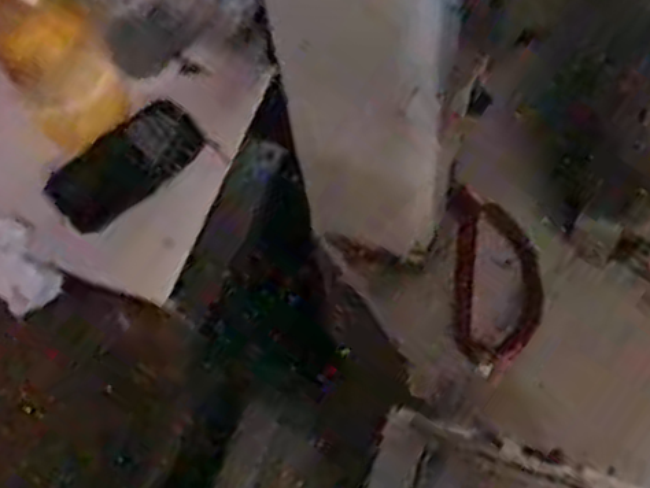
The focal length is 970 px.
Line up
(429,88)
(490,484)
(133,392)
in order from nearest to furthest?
1. (429,88)
2. (490,484)
3. (133,392)

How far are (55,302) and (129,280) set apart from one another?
54 mm

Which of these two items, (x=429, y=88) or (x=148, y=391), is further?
(x=148, y=391)

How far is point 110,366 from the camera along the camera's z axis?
68.9 centimetres

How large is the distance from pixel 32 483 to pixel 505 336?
0.35 metres

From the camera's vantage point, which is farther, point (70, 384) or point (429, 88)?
point (70, 384)

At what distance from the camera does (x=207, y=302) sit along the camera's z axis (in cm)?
69.6

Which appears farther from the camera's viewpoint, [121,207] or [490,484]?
[121,207]

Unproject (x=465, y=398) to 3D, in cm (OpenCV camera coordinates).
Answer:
(7.5, 8.3, 51.9)

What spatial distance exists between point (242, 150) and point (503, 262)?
261mm

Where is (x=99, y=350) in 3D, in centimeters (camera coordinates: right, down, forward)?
(-15.9, 7.5, 69.2)

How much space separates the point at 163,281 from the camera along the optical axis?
27.60 inches

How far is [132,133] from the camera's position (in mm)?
715

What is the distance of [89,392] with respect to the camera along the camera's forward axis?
686 mm

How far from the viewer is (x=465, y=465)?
510mm

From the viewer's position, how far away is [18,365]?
68.9cm

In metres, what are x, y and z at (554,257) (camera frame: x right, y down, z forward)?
(0.124, 0.007, 0.519)

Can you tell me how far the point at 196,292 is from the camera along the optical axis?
0.70 meters

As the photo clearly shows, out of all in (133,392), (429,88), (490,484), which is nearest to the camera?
(429,88)

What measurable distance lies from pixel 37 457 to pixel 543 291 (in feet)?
1.22

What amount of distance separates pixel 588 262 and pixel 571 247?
0.01 meters

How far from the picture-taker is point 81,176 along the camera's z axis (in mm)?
707

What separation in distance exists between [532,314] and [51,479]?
0.36 m
